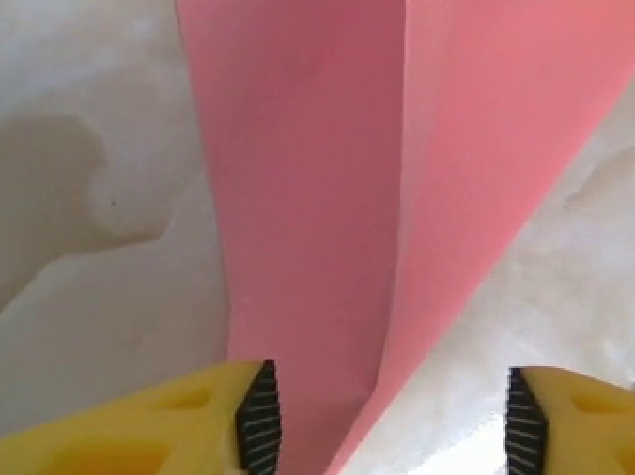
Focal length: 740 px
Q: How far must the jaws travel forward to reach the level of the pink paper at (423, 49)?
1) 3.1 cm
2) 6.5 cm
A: 2
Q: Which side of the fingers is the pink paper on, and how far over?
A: 0.6 cm right.
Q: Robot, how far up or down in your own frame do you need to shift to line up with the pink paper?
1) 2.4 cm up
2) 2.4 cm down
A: 1
